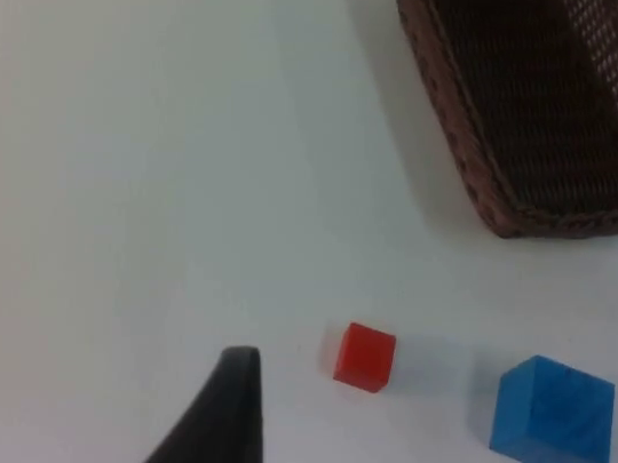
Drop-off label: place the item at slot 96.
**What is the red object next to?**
The red block is on the pale surface next to the blue block.

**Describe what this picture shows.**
A dark brown woven basket, a small red block and a larger blue block sit on a pale surface, with a dark blurry shape at the bottom edge that is probably part of the gripper.

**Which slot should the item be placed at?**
Slot 96

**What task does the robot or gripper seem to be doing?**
It seems to be picking up small blocks, perhaps to put them in the basket.

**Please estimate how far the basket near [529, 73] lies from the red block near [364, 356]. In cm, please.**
29.6 cm

